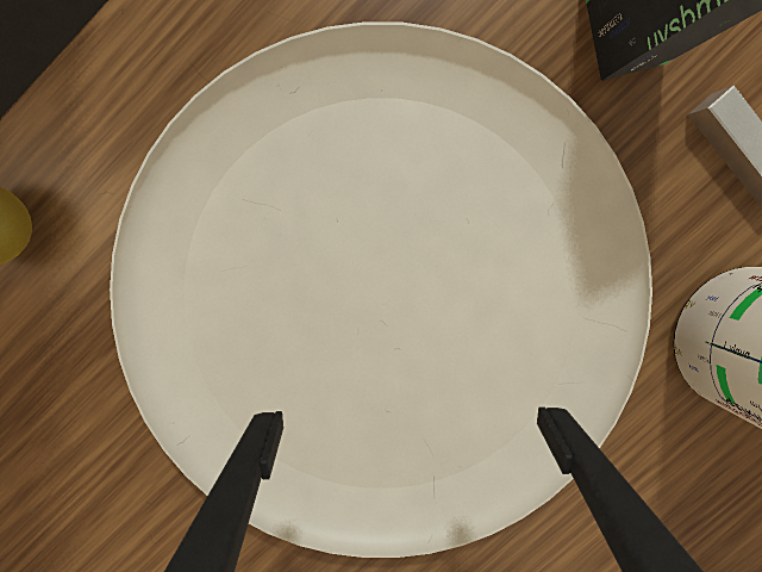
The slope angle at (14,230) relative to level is 80 degrees.
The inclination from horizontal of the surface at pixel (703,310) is 90 degrees.
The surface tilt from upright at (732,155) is 0 degrees.
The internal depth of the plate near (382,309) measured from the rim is 1.6 cm.
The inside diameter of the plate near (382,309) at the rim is 25.6 cm.
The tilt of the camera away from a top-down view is 7 degrees.
